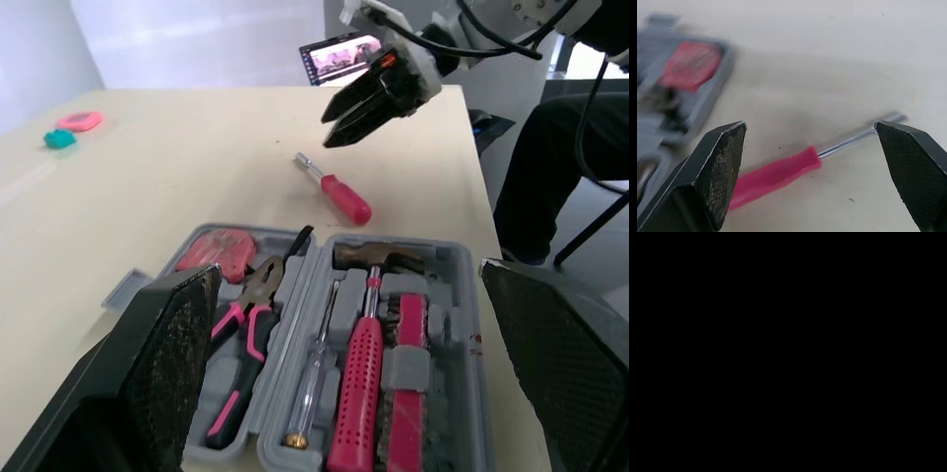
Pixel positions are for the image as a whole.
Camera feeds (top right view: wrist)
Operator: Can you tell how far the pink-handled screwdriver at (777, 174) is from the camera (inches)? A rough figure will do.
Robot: About 6 in.
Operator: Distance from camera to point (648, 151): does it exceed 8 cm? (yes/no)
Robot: Yes
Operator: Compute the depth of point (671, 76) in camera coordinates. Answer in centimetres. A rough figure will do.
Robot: I'd say 19 cm.
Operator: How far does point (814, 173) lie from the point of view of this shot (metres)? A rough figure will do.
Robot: Its depth is about 0.15 m.
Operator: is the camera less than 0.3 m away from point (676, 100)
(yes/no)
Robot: Yes
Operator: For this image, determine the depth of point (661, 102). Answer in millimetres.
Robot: Looks like 182 mm.
